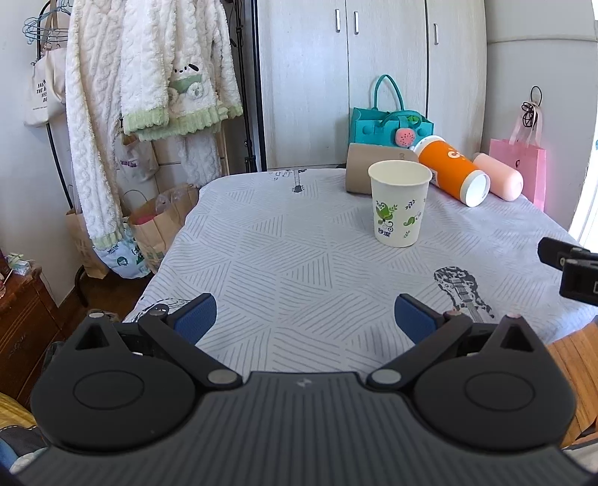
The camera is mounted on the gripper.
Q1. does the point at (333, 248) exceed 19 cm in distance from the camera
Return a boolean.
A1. True

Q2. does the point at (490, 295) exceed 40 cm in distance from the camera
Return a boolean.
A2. False

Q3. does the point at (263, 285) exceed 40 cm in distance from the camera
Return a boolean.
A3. False

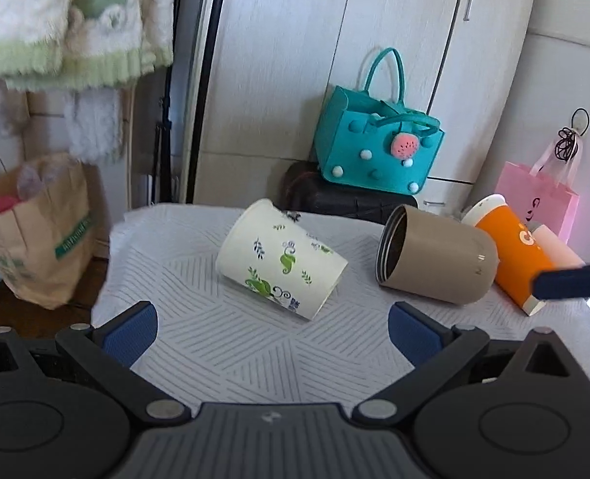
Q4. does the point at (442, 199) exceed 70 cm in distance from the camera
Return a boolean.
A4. True

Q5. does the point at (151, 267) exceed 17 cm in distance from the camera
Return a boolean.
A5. True

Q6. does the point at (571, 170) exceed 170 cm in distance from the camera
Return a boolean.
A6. False

